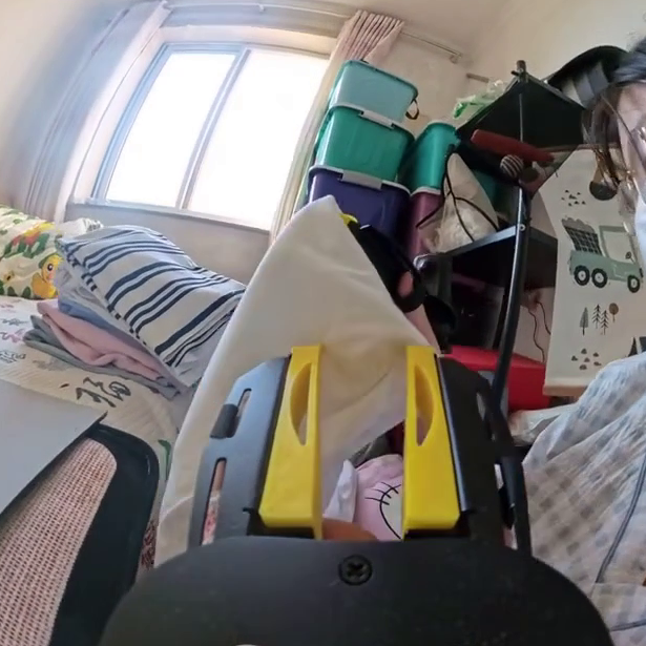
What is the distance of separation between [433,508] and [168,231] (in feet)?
6.765

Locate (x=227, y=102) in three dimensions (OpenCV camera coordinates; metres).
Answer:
(-0.774, -1.665, 1.851)

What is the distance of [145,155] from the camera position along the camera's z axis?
185.1 centimetres

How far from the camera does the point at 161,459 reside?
1.407 feet

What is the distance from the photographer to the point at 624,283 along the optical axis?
0.531 metres

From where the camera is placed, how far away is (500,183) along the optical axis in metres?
1.150

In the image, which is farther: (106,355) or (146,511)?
(106,355)

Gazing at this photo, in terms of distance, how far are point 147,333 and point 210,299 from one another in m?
0.160

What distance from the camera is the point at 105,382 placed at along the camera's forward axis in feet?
1.598

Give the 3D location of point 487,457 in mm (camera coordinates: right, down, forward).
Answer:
(44, 37, 67)

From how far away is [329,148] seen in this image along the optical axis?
1200mm

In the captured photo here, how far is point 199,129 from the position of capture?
1857mm

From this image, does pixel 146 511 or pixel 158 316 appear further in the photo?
pixel 158 316

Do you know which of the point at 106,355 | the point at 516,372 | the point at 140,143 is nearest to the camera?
the point at 106,355

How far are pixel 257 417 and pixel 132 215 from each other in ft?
7.142

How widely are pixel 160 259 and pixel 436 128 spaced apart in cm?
131.3

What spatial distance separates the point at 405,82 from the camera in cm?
124.5

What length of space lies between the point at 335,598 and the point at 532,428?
83.0cm

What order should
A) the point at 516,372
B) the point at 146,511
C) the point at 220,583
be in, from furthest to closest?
1. the point at 516,372
2. the point at 146,511
3. the point at 220,583

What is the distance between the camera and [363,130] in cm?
122.1

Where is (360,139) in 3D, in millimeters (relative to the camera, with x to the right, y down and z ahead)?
(153, -857, 1224)

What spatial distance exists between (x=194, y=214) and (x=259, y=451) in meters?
2.032

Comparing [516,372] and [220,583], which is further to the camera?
[516,372]
